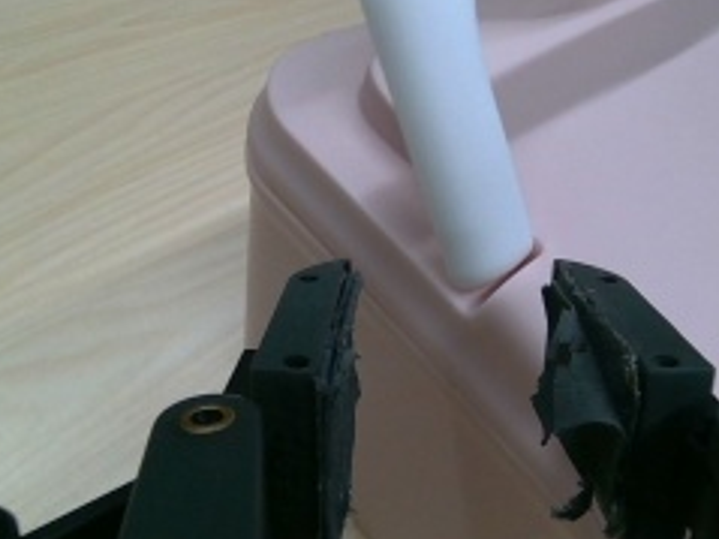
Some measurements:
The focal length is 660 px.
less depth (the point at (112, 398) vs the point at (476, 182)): the point at (476, 182)
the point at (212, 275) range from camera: 30 cm
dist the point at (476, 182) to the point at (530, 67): 7 cm
